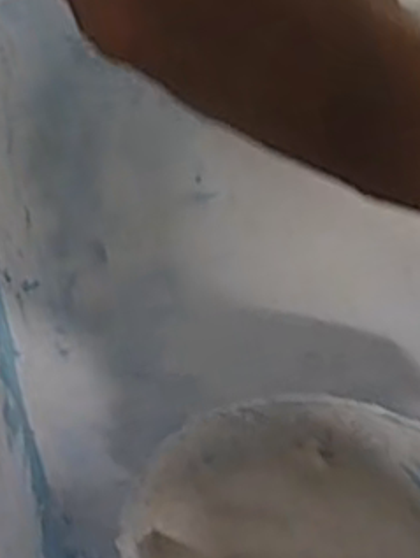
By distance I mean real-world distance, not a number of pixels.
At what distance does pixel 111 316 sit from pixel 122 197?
10.4 cm

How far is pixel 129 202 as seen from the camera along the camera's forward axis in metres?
0.514

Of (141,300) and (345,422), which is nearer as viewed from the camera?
(345,422)

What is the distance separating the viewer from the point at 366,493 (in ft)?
1.653

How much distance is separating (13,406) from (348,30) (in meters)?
0.398

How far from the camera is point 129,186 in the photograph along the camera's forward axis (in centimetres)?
50.4

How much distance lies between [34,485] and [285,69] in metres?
0.480

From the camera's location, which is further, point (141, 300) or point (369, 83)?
point (141, 300)

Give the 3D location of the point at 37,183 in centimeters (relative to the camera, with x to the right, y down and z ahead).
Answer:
(-8.5, -4.7, 49.8)

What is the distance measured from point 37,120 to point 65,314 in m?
0.151

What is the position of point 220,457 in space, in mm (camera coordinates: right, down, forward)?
(5, 89, 486)

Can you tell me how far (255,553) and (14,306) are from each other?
20.1 cm

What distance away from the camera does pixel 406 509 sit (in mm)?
502

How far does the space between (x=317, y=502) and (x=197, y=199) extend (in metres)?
0.167

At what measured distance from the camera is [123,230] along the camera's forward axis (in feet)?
1.737

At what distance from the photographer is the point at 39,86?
0.454m

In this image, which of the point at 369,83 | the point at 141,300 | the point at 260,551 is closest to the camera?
the point at 369,83

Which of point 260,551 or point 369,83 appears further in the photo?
point 260,551

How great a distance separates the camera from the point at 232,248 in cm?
54.0

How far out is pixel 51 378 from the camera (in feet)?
2.082

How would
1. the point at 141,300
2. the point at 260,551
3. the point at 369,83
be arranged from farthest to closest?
the point at 141,300, the point at 260,551, the point at 369,83

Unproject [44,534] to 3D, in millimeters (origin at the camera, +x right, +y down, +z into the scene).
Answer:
(-125, 194, 741)

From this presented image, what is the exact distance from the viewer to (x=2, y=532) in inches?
22.24
